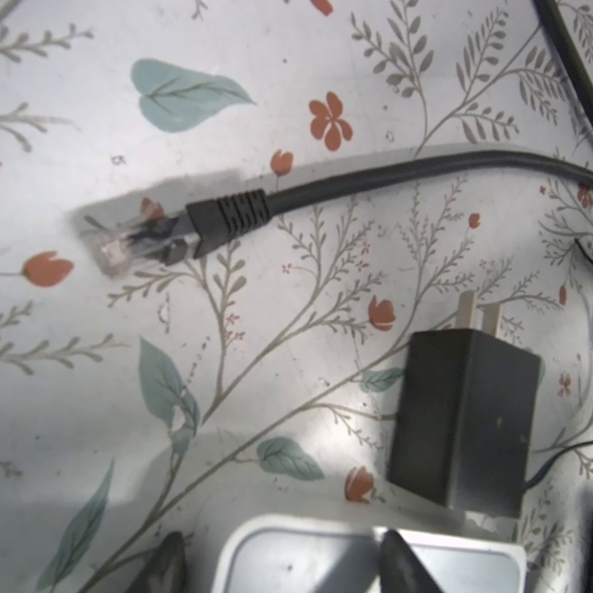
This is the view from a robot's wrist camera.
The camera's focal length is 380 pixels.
The black power block @ x=467, y=420 stays put; if you carried the loose network plug @ x=145, y=240 there, would you move it right or left across the image? Right.
Which direction on screen, down or up, brings the loose network plug @ x=145, y=240 to the black power block @ x=467, y=420? Down.
